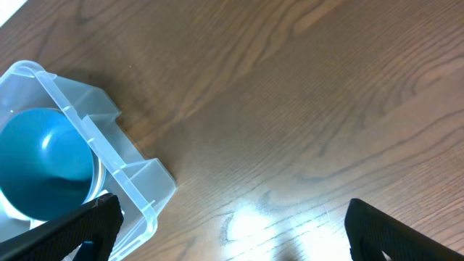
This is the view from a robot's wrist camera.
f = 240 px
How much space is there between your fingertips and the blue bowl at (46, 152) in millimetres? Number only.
439

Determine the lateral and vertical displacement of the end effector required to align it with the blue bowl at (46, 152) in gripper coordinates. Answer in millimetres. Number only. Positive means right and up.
[-318, -131]

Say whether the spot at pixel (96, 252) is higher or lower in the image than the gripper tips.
lower

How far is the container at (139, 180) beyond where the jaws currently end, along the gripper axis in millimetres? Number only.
182

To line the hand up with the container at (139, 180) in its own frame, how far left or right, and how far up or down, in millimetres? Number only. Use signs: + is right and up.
[-121, -120]

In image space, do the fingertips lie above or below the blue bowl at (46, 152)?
below

